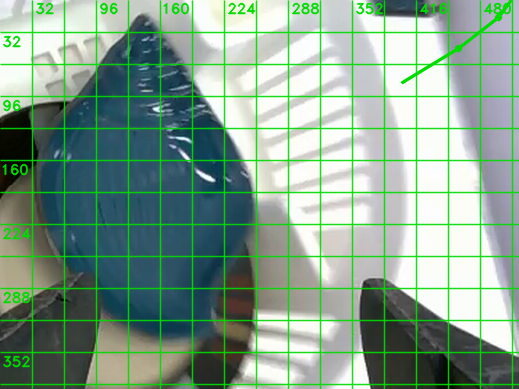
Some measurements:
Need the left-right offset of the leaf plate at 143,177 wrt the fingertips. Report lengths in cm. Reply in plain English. 5.8 centimetres to the left or so.
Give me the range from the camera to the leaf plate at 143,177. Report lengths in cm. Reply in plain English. Roughly 34.6 centimetres.
